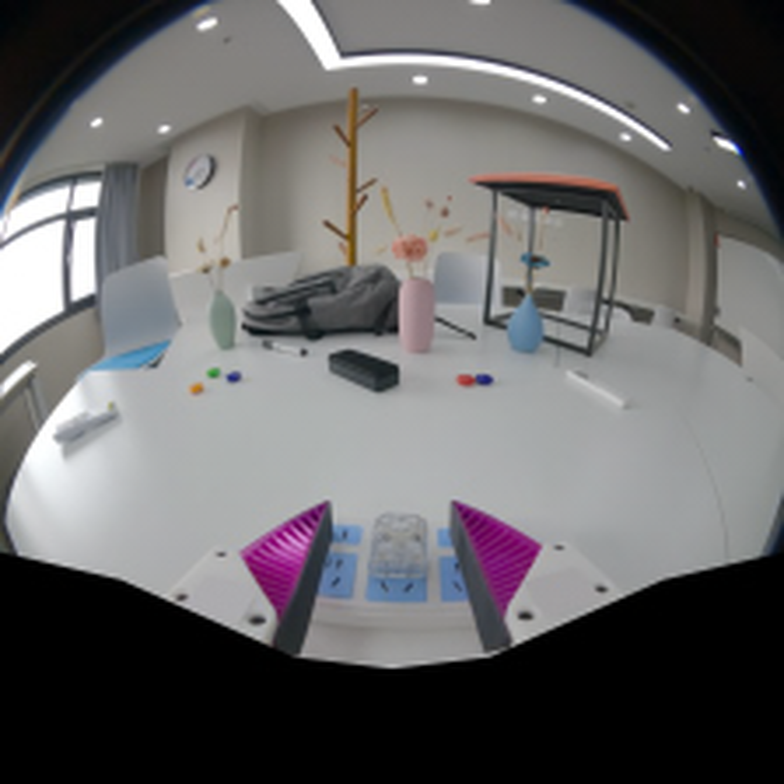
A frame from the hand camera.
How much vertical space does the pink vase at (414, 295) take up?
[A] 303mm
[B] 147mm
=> B
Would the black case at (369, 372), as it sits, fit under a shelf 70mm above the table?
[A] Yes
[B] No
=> A
